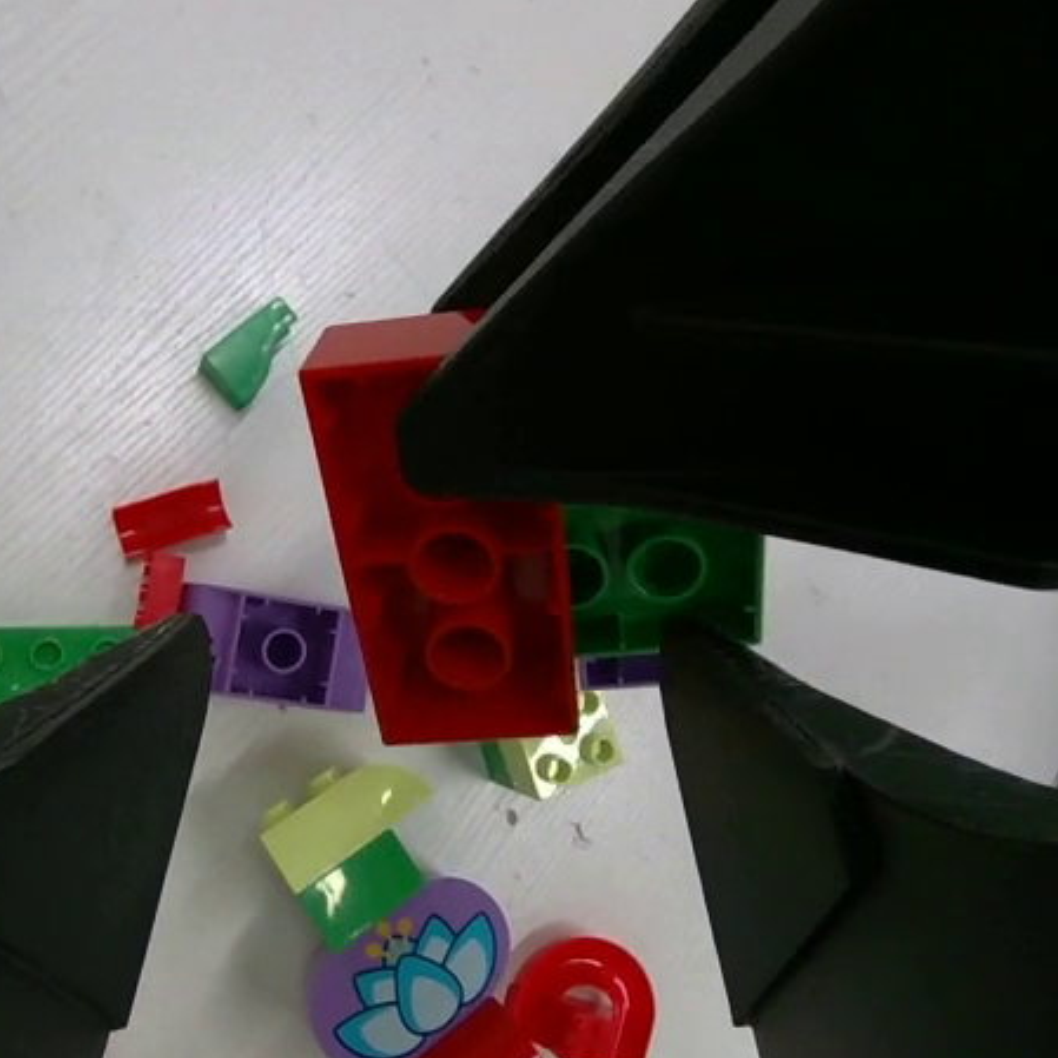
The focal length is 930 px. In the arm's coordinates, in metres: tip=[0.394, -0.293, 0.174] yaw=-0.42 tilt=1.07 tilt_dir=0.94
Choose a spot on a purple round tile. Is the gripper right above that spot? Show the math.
Purple round tile: pixel (406, 981)
Spot straight below the gripper: (427, 634)
Gap right in the image ≈ 0.033 m, after correcting for the viewing angle (in raw pixels, the point is left of the landing spot)
Gap up in the image ≈ -0.095 m
Image right, in the arm's axes = (cos(yaw), sin(yaw)) = (cos(-0.42), sin(-0.42)) = (0.913, -0.408)
Image up, in the arm's axes = (-sin(yaw), cos(yaw)) = (0.408, 0.913)
Move = gap right * image right + gap up * image up = 0.033 * (0.913, -0.408) + (-0.095) * (0.408, 0.913) = (-0.009, -0.100) m
Goal = tip + move = (0.394, -0.293) + (-0.009, -0.100) = (0.385, -0.393) m
Length of the move = sqrt((-0.009)^2 + (-0.100)^2) = 0.100 m
Lined up (within 0.02 m)? 0.100 >= 0.02, so no
